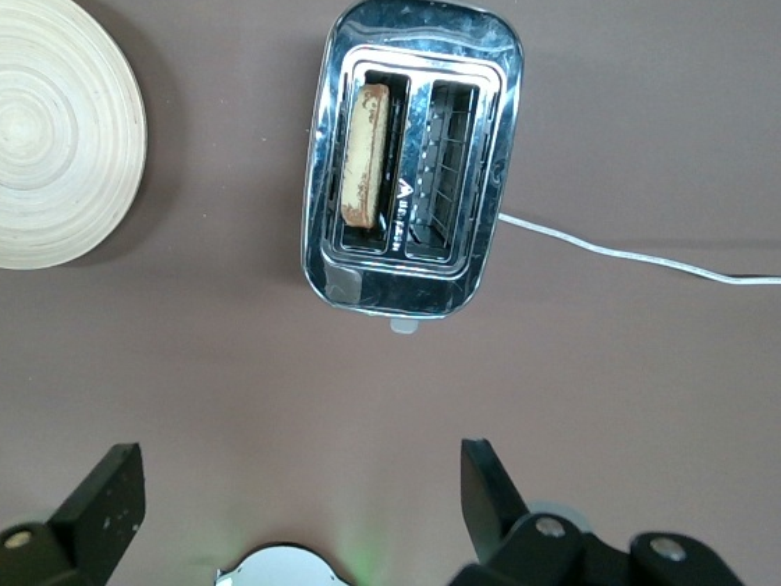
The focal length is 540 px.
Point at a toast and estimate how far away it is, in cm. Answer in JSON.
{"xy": [368, 155], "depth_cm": 37.6}
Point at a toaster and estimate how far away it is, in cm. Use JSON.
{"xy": [412, 155], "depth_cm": 41.5}
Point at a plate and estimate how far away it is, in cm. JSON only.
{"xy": [16, 114], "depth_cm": 57.9}
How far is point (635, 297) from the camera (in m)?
0.626
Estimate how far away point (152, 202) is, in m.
0.611
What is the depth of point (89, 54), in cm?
54.4
